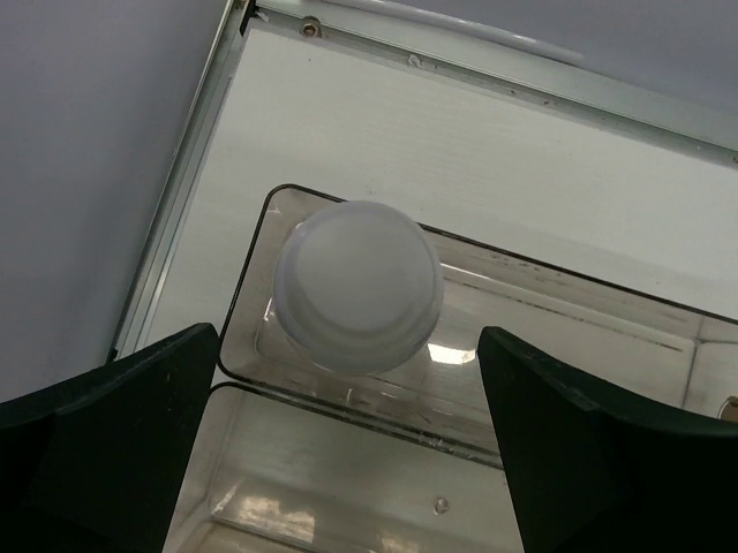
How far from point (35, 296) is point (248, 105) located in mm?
138

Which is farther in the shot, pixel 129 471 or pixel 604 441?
pixel 129 471

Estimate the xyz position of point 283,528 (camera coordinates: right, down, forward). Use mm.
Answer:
(-40, 120, 218)

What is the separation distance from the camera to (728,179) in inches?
9.58

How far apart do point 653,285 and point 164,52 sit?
283 millimetres

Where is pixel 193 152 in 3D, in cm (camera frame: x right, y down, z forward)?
(-9.6, -7.3, 25.1)

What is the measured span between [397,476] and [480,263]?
0.373 ft

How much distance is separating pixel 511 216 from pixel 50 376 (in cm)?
24.4

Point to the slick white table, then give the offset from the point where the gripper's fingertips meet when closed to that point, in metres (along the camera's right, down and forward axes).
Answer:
[461,151], offset (0.058, -0.088, 0.092)

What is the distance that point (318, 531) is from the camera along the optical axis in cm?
21.8

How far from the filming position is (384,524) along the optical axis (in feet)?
0.723

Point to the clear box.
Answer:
(549, 309)

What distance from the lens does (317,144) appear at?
0.240 meters

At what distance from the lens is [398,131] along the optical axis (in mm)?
242

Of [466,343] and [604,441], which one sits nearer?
[604,441]

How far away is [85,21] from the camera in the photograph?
17.7 cm

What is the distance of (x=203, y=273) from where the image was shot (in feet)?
0.763

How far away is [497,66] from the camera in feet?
0.853

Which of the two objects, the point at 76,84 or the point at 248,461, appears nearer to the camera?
the point at 76,84
